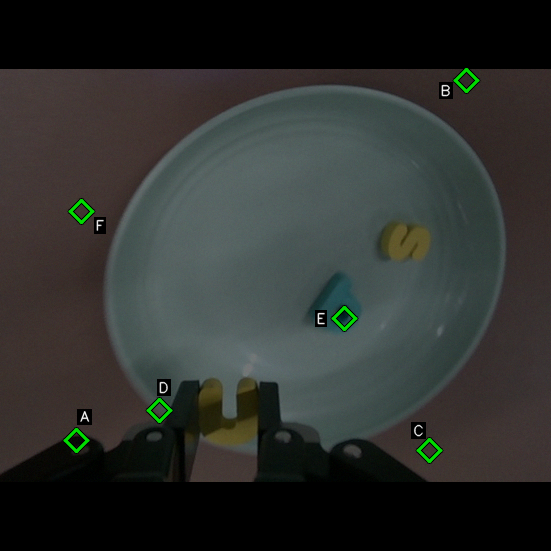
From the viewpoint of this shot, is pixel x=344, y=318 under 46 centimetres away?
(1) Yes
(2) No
1
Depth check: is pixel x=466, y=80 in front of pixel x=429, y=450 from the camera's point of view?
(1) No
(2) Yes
2
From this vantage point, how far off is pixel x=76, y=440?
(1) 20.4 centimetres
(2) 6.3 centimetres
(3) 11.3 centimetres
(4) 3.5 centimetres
3
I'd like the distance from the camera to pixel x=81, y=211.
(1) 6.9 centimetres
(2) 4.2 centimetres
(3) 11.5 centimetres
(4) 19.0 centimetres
4
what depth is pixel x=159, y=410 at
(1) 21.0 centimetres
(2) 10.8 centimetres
1
